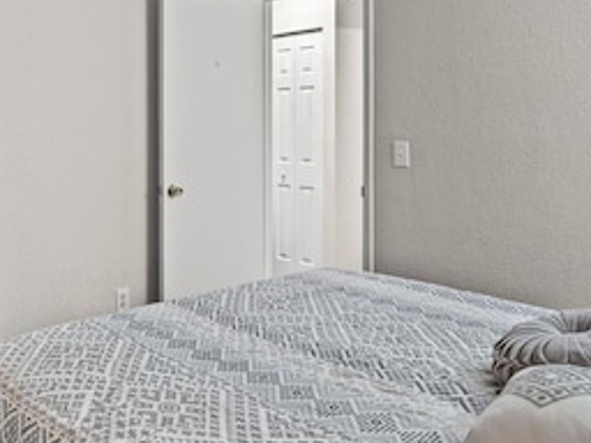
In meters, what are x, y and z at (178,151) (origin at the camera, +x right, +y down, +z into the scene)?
(-0.64, -0.39, 3.47)

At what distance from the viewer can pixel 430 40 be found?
10.3 feet

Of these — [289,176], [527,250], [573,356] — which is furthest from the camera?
[289,176]

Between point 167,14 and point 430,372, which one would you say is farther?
point 167,14

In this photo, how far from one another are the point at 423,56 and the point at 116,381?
7.42ft

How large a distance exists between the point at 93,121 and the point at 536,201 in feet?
6.89

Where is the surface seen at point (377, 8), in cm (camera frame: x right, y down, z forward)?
(41, -110, 330)

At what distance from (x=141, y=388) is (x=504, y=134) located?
2082mm

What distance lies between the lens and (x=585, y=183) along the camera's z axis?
2800mm

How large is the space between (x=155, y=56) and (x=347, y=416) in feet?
8.31

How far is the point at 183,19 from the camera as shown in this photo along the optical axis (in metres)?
3.39

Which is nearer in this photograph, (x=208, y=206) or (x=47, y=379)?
(x=47, y=379)

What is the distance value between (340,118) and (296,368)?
3.29 meters

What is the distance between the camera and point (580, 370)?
4.27 feet

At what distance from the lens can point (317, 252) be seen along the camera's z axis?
497cm

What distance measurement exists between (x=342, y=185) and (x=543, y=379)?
3.66 meters

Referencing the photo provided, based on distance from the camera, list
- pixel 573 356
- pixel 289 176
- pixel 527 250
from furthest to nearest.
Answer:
1. pixel 289 176
2. pixel 527 250
3. pixel 573 356

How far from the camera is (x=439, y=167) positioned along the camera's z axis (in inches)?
125

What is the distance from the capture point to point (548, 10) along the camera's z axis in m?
2.79

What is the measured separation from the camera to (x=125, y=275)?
345 cm

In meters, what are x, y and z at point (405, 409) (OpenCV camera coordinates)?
(0.22, 0.39, 1.49)

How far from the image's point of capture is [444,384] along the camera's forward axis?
1641 millimetres

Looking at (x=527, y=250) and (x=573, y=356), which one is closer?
(x=573, y=356)
